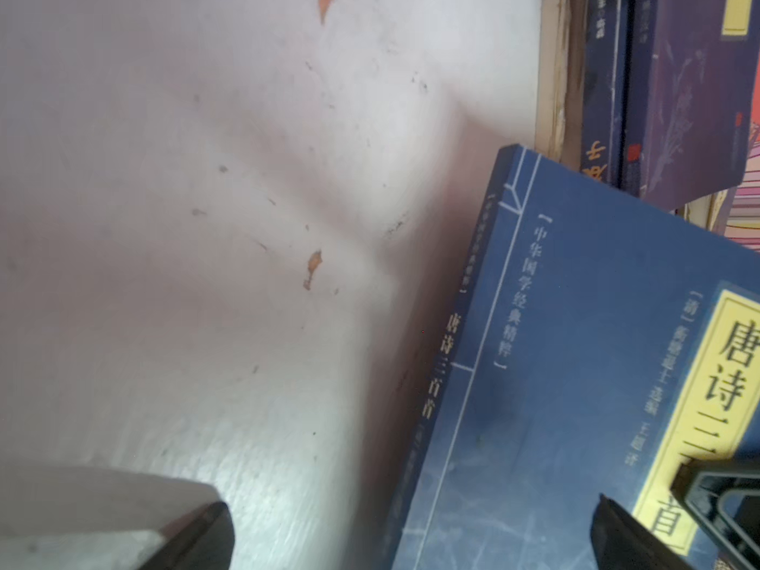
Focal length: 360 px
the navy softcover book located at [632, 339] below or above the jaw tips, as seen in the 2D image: above
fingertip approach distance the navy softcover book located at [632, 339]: 48 millimeters
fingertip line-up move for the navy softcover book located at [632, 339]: right by 78 millimeters; up by 24 millimeters
